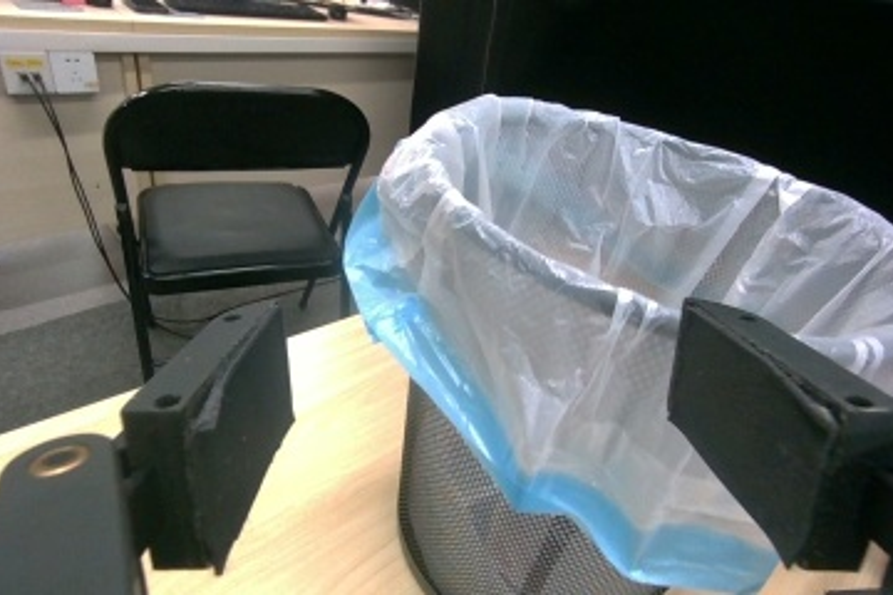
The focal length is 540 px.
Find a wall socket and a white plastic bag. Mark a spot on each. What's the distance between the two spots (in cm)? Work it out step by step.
Wall socket: pixel (65, 68), depth ≈ 112.5 cm
White plastic bag: pixel (551, 219), depth ≈ 36.9 cm
Offset across the image ≈ 94.9 cm
Depth offset = 112.5 − 36.9 = 75.6 cm
Straight-line distance = √(offset across the image² + depth offset²) = √(94.9² + 75.6²) = 121.3 cm
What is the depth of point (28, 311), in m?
1.393
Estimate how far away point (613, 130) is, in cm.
33.9
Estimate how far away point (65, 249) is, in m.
1.638
